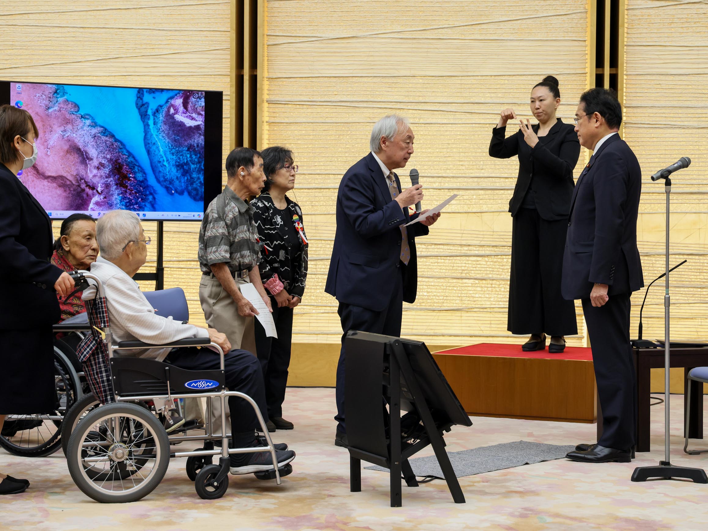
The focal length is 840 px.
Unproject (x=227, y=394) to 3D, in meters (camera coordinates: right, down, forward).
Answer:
(-0.46, 0.47, 3.02)

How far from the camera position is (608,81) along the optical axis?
5850mm

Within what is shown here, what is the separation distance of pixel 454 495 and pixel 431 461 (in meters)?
0.69

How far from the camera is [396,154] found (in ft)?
13.0

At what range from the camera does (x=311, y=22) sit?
6.13 metres

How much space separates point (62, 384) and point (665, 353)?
2.70 meters

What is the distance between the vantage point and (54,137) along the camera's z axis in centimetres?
446

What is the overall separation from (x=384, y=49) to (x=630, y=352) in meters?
3.23

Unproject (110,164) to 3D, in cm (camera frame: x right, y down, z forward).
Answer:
(-131, -54, 449)

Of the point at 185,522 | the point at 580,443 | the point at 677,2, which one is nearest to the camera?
the point at 185,522

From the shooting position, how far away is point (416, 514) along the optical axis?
112 inches

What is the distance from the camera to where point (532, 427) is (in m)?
4.52

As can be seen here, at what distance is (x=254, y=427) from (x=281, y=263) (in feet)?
4.94

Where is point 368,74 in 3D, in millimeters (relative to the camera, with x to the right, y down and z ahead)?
(108, -1392, 6107)

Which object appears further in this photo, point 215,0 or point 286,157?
point 215,0

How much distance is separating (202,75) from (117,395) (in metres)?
3.65

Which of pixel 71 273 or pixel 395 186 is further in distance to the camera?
pixel 395 186

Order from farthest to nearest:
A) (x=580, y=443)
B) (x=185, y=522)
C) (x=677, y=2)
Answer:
(x=677, y=2) > (x=580, y=443) > (x=185, y=522)

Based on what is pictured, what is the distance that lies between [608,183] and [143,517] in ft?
7.64

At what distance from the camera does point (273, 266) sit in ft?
14.9

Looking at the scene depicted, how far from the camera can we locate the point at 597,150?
376cm

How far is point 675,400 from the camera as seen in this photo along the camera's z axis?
548 centimetres

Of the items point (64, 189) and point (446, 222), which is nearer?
point (64, 189)
